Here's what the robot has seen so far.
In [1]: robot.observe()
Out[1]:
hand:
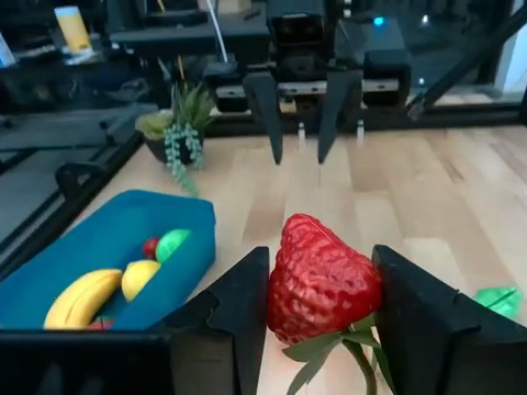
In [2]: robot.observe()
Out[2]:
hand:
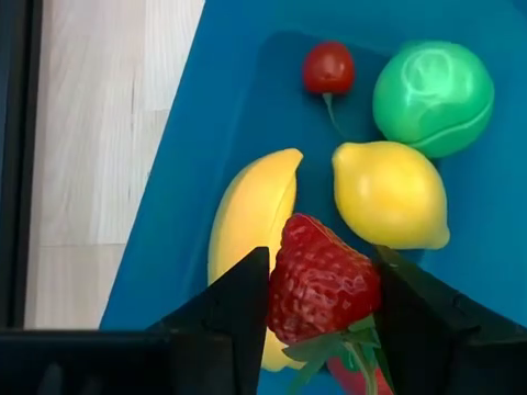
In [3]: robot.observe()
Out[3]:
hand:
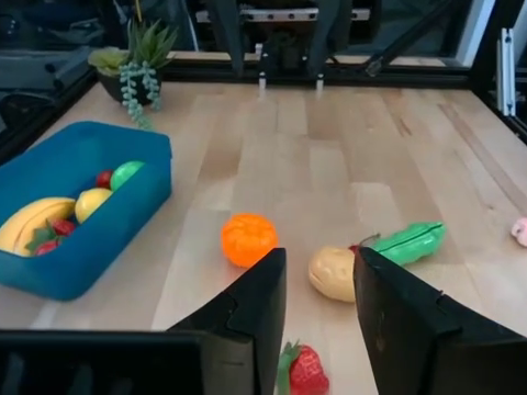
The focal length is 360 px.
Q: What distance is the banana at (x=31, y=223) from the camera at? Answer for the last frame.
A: 13.3 in
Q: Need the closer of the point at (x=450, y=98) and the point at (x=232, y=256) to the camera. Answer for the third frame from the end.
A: the point at (x=232, y=256)
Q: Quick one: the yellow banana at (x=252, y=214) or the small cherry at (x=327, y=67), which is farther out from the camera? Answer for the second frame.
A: the small cherry
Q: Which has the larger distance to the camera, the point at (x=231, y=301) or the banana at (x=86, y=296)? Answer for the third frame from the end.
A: the banana at (x=86, y=296)
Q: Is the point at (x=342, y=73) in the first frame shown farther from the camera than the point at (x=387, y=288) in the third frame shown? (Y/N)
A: Y
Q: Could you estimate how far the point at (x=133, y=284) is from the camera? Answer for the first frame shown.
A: 13.1 in
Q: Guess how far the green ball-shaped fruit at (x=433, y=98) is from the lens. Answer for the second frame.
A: 5.4 in
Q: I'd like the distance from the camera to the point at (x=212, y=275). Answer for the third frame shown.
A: 12.8 in
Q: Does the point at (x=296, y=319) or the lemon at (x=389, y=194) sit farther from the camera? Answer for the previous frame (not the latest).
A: the lemon at (x=389, y=194)
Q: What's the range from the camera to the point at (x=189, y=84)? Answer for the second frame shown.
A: 7.0 in
